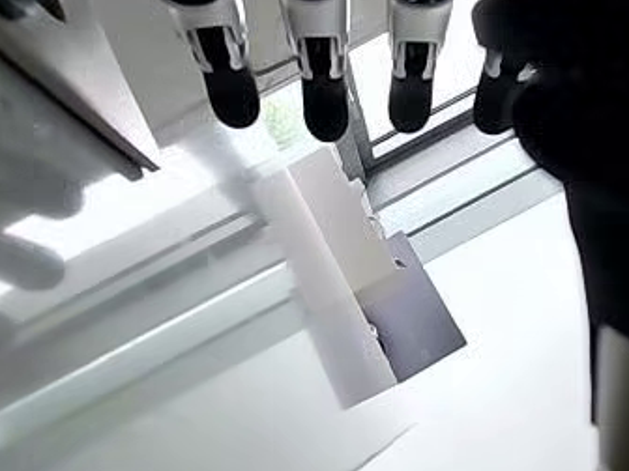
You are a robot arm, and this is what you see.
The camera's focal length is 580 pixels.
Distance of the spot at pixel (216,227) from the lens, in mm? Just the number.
241
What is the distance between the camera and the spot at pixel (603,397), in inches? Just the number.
2.7
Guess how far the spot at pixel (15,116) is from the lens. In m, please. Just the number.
0.114
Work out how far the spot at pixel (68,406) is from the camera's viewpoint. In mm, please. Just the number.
91
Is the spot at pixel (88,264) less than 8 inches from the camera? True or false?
True
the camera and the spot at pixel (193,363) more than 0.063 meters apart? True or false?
True
